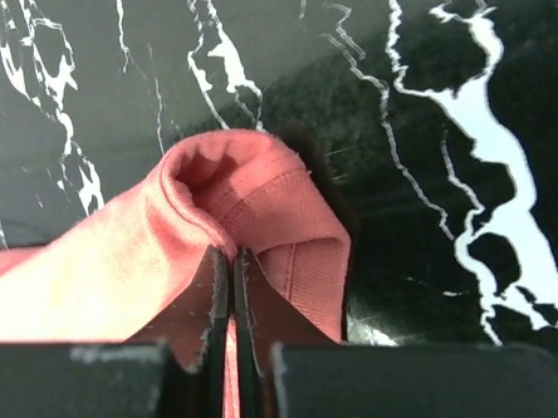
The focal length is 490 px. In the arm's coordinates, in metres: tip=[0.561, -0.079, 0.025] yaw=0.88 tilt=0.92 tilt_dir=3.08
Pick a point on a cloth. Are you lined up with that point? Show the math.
Cloth: pixel (230, 188)
Spot straight below the gripper: (253, 249)
Gap right in the image ≈ -0.004 m
Gap up in the image ≈ 0.020 m
Image right, in the arm's axes = (cos(yaw), sin(yaw)) = (cos(0.88), sin(0.88)) = (0.637, 0.771)
Image up, in the arm's axes = (-sin(yaw), cos(yaw)) = (-0.771, 0.637)
Move = gap right × image right + gap up × image up = -0.004 × (0.637, 0.771) + 0.020 × (-0.771, 0.637) = (-0.018, 0.010) m
New position = tip + move = (0.561, -0.079) + (-0.018, 0.010) = (0.543, -0.069) m
Distance to move = √((-0.018)² + 0.010²) = 0.021 m
Lined up (within 0.02 m)? 0.021 ≥ 0.02, so no
